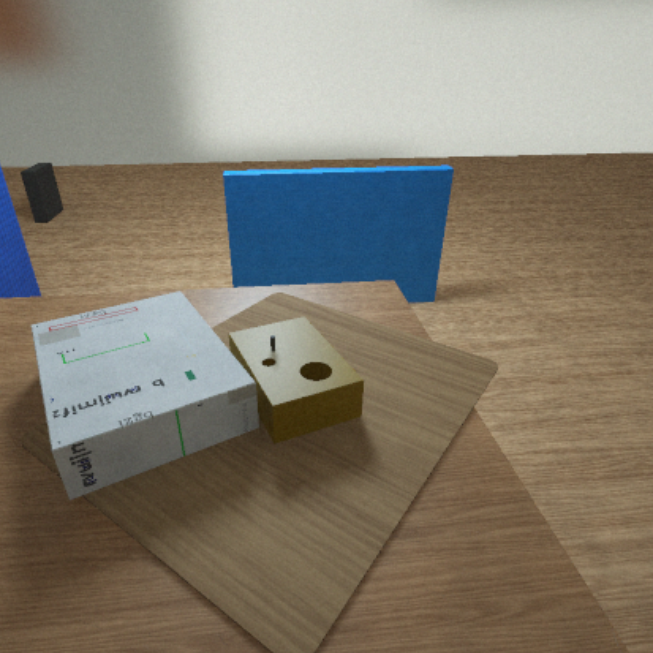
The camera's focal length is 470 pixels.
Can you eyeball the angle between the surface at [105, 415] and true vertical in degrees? 90 deg
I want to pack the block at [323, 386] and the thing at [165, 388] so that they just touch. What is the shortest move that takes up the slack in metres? 0.005 m
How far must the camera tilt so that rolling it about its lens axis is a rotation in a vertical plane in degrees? 30 deg
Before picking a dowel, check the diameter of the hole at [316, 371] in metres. 0.028 m
